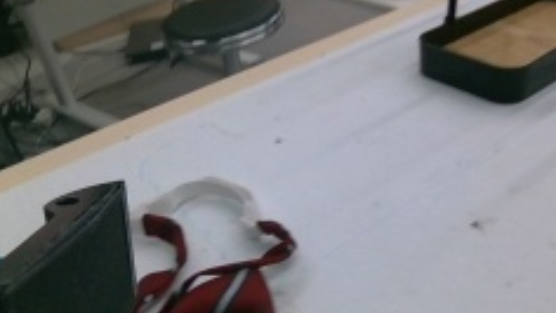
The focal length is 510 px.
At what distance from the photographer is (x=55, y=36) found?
1.735 metres

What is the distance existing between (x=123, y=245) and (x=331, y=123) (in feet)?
1.009

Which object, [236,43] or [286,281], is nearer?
[286,281]

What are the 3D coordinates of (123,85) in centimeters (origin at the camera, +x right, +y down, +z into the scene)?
(-60.5, -27.6, 205.9)

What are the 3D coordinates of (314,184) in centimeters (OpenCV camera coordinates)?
(2.4, 1.8, 32.6)

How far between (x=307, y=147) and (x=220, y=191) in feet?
0.245

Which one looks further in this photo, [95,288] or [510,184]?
[510,184]

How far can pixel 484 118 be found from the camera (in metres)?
0.362

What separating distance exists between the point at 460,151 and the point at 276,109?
150mm

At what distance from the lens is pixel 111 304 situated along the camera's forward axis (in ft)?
0.271

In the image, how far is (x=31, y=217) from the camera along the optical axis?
337 millimetres

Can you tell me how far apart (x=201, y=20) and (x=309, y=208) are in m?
1.078

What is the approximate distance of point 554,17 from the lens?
471 mm

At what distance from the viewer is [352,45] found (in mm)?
499

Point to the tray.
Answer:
(533, 60)

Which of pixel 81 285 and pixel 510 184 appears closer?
pixel 81 285

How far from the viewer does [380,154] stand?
344 millimetres

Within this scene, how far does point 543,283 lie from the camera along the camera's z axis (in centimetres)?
23.7
